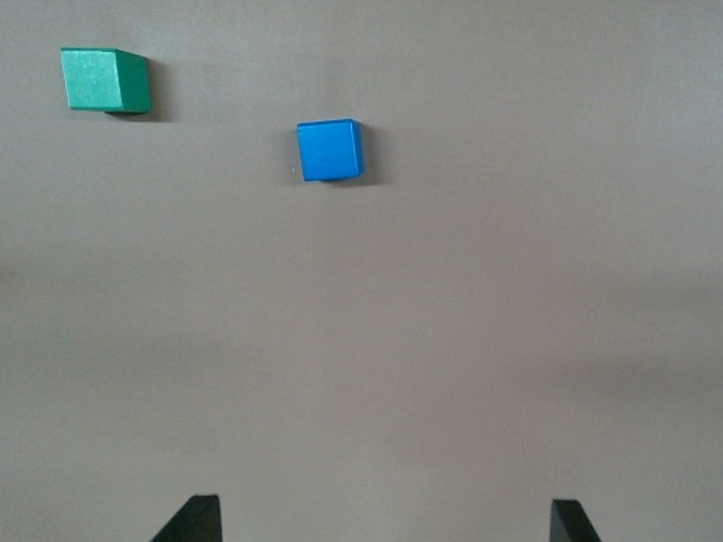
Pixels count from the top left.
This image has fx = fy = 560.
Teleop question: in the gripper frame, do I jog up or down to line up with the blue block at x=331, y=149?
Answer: up
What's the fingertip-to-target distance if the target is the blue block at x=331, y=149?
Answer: 15.1 inches
